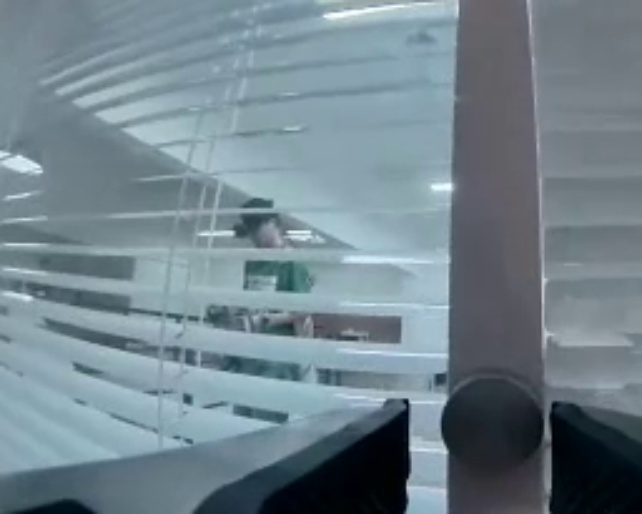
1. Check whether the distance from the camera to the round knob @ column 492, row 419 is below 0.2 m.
Yes
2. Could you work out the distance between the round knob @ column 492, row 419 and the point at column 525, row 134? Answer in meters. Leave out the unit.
0.099
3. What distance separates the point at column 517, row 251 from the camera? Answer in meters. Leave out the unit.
0.114
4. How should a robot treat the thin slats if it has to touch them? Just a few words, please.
Gently, without bending the slats.
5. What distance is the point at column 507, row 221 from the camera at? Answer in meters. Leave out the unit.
0.117
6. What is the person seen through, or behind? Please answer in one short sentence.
The person is seen through the slats of the blinds.
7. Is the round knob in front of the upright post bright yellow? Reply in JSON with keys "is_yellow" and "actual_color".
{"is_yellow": false, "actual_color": "dark grey or black"}
